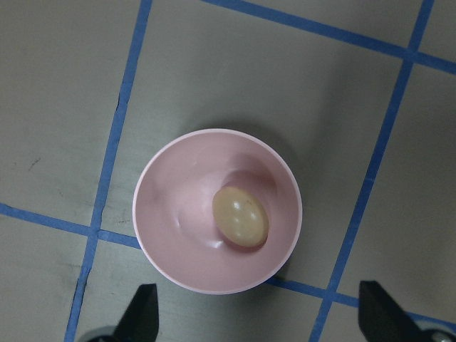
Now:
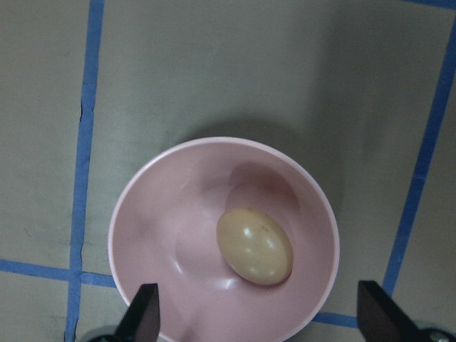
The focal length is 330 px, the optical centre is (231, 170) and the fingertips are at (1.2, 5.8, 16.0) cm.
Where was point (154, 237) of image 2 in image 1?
[163, 204]
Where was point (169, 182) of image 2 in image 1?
[181, 162]
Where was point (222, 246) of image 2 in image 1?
[215, 214]
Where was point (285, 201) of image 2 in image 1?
[267, 186]
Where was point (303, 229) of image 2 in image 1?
[278, 208]
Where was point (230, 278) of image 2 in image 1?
[218, 242]
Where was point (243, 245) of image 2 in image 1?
[232, 214]
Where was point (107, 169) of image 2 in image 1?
[132, 149]
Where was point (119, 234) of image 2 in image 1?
[140, 197]
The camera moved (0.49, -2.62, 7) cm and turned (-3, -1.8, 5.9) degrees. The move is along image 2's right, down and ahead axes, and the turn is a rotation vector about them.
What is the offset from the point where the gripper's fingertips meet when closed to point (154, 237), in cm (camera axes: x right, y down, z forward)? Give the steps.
Match in image 1: (163, 204)
Lens distortion: small
Without the rotation = (163, 204) rotated by (3, 1.8, -5.9) degrees = (177, 193)
Parallax in y = 193 - 237 = -44 px
Pixels from centre = 193 - 170 = 23 px
Depth = (focal length · move down - pixels from centre · move ahead) / parallax = (330 · (-2.62) - 23 · 7) / (-44) = (-864.6 - 161) / (-44) = -1025.6 / (-44) = 23.3 cm
Right of the camera = (x - centre x) · depth / focal length = (154 - 231) · 23.3 / 330 = -5.4 cm
Down from the camera = (y - centre y) · depth / focal length = (237 - 170) · 23.3 / 330 = 4.7 cm
From the fingertips = (right, down, depth) - fingertips = (-5.4, 4.7, 23.3) - (1.2, 5.8, 16.0) = (-6.6, -1.1, 7.3) cm
Between the fingers? no
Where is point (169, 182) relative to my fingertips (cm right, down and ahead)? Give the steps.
Match in image 1: (181, 162)
Lens distortion: small
Without the rotation = (181, 162) rotated by (3, 1.8, -5.9) degrees = (190, 149)
Parallax in y = 149 - 182 = -33 px
Pixels from centre = 149 - 170 = -21 px
Depth = (focal length · move down - pixels from centre · move ahead) / parallax = (330 · (-2.62) - (-21) · 7) / (-33) = (-864.6 - (-147)) / (-33) = -717.6 / (-33) = 21.7 cm
Right of the camera = (x - centre x) · depth / focal length = (169 - 231) · 21.7 / 330 = -4.1 cm
Down from the camera = (y - centre y) · depth / focal length = (182 - 170) · 21.7 / 330 = 0.8 cm
From the fingertips = (right, down, depth) - fingertips = (-4.1, 0.8, 21.7) - (1.2, 5.8, 16.0) = (-5.3, -5.0, 5.7) cm
Between the fingers? no
